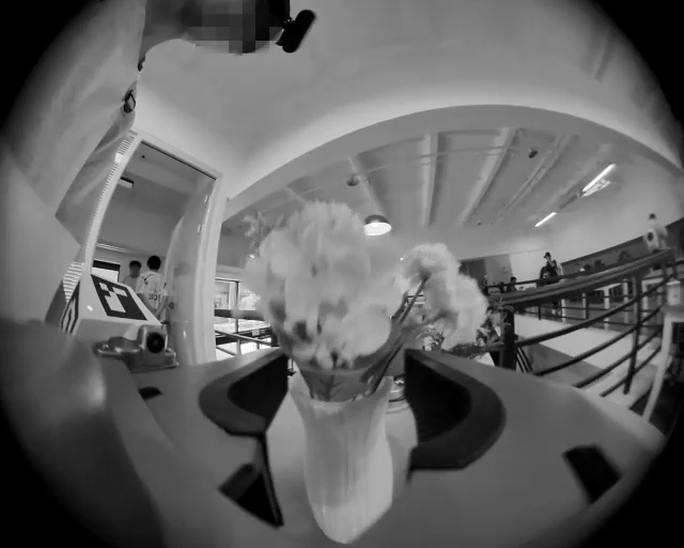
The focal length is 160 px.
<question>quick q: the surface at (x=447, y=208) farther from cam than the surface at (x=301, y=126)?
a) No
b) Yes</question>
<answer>b</answer>
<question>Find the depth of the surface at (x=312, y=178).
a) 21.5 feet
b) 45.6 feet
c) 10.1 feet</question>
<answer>c</answer>
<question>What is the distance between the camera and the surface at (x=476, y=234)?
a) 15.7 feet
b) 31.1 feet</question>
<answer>a</answer>
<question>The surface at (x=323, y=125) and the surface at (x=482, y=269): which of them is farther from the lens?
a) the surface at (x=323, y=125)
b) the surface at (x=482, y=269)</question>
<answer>b</answer>
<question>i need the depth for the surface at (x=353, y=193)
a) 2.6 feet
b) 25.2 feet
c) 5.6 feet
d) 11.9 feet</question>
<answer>d</answer>
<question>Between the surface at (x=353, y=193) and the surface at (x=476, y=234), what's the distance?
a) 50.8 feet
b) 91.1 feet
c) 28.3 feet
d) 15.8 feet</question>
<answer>d</answer>
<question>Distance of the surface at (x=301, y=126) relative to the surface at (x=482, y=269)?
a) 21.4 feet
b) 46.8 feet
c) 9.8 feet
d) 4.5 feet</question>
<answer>a</answer>
